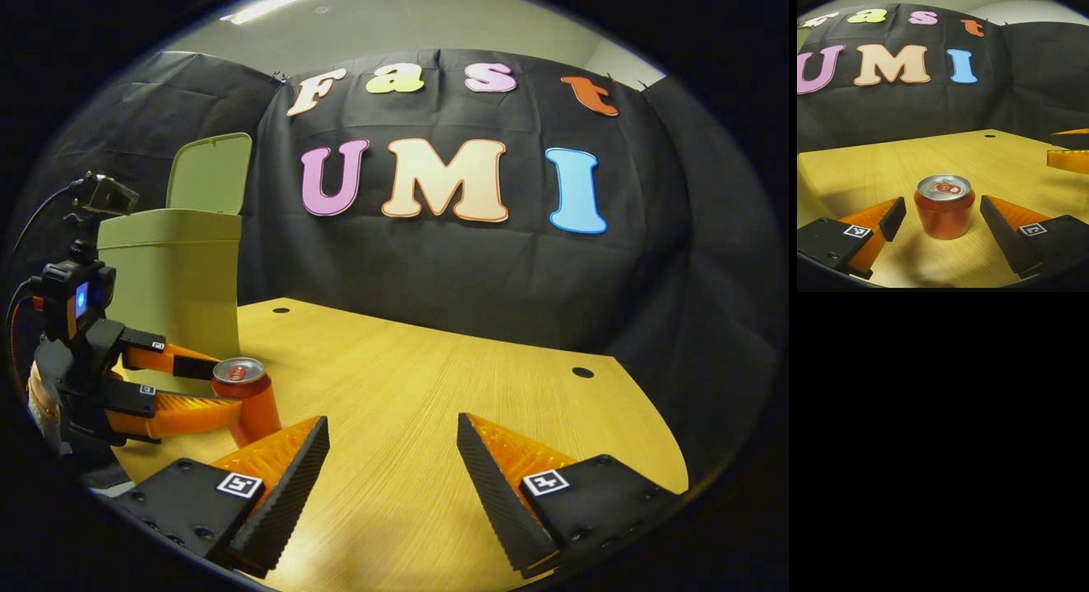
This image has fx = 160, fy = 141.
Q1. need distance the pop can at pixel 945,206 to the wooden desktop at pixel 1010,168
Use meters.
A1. 0.314 m

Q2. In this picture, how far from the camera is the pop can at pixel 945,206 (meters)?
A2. 0.133 m

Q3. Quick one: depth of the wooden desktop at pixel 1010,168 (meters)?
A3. 0.387 m

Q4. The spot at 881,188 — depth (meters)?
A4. 0.302 m

